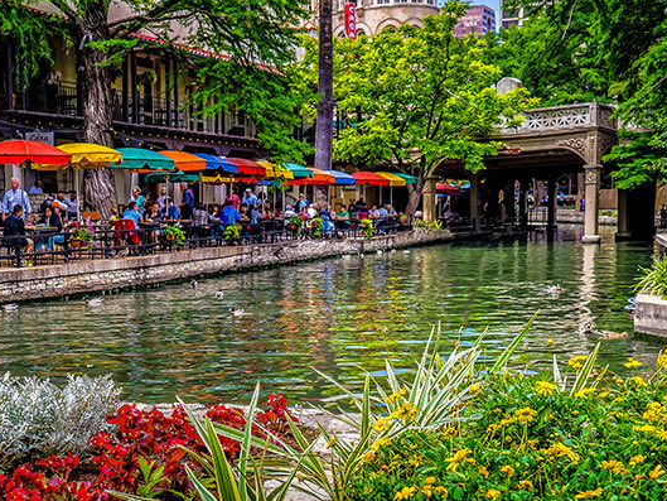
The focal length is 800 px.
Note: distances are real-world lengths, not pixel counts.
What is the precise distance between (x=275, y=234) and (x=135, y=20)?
7827 mm

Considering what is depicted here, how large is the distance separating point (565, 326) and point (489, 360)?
356cm

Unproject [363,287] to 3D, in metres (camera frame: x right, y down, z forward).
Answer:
(0.63, 0.79, 17.52)

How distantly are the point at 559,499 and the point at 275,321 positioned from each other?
33.2 ft

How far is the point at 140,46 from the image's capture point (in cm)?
2399

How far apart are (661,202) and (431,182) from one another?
124ft

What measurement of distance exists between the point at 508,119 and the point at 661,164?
778 cm

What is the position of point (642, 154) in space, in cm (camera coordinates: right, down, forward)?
(1281, -401, 3483)

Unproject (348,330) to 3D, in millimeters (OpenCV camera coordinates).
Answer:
(206, 1159, 11770)

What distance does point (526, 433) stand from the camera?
3419 mm

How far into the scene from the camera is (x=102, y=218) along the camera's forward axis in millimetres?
21808

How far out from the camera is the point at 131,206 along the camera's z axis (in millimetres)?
21624

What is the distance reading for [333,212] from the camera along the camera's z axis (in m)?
34.1

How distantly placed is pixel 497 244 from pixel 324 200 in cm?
774

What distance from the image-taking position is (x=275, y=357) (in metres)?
9.76

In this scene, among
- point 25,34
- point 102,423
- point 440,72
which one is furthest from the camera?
point 440,72

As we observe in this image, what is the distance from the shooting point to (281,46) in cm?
2393

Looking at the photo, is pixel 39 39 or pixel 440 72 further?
pixel 440 72

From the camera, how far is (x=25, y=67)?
22.0 m

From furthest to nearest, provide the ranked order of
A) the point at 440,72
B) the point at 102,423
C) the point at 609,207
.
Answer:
the point at 609,207, the point at 440,72, the point at 102,423

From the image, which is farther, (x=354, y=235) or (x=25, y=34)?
(x=354, y=235)

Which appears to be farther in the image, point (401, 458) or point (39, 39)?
point (39, 39)

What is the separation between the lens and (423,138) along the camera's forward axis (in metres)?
35.6
